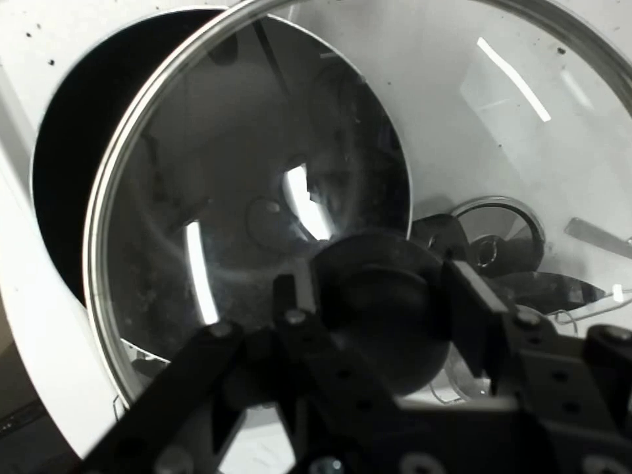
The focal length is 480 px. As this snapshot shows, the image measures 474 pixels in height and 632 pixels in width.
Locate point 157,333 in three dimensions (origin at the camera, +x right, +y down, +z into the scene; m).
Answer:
(-0.070, 0.043, 0.210)

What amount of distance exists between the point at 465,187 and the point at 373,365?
0.295 metres

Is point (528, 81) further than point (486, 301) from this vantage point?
Yes

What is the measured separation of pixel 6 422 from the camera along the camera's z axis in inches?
35.94

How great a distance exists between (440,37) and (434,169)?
0.335 feet

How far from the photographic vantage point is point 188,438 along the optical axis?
3.52 inches

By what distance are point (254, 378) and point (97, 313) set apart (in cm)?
12.0

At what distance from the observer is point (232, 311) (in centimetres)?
20.7

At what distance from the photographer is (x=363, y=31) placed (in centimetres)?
37.1

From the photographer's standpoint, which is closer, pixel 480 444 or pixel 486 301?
pixel 480 444

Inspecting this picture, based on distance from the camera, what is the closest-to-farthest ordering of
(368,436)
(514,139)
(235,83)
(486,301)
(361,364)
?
(368,436) < (361,364) < (486,301) < (235,83) < (514,139)

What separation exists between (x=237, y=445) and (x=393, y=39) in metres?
0.431

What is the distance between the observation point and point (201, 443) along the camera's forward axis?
0.312ft

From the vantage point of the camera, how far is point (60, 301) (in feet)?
1.605

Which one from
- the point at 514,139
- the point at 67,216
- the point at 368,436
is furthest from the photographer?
the point at 514,139

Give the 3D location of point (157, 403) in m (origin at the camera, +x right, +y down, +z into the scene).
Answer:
(-0.031, 0.033, 0.094)

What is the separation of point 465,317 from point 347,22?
0.291 meters

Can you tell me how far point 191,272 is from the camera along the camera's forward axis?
205 mm

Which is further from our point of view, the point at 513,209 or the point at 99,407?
the point at 99,407

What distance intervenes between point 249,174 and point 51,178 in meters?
0.215

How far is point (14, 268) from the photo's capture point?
475 millimetres

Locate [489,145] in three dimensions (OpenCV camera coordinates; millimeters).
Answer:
(140, -75, 401)

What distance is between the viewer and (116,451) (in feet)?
0.270
